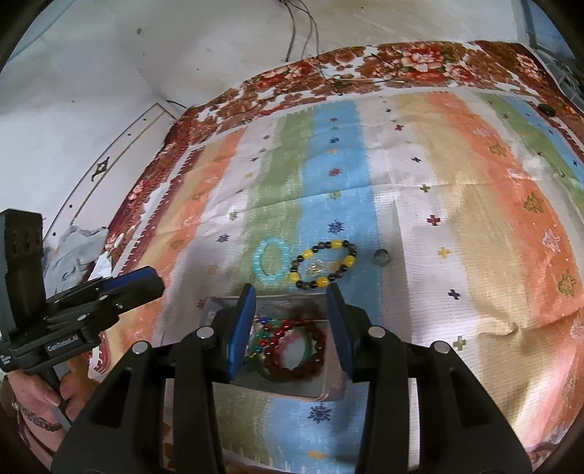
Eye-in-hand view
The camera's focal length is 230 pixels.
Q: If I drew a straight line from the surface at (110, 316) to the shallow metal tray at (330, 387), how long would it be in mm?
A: Roughly 163 mm.
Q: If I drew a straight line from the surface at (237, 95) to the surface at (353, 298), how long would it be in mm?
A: Roughly 1043 mm.
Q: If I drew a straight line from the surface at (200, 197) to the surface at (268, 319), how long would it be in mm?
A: Roughly 368 mm.
